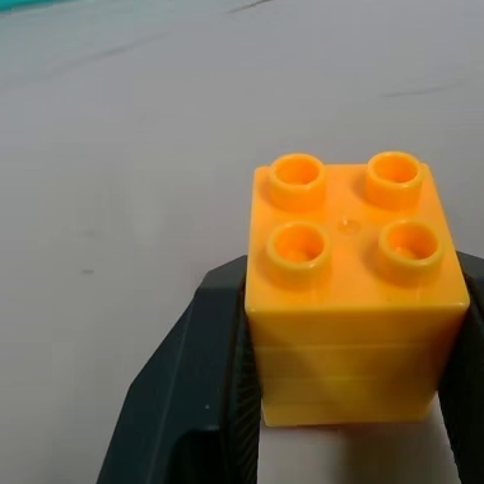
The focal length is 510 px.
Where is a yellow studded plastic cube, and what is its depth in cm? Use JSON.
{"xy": [357, 298], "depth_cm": 7.2}
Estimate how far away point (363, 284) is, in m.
0.074
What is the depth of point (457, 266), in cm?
7.6
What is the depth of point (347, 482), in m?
0.087
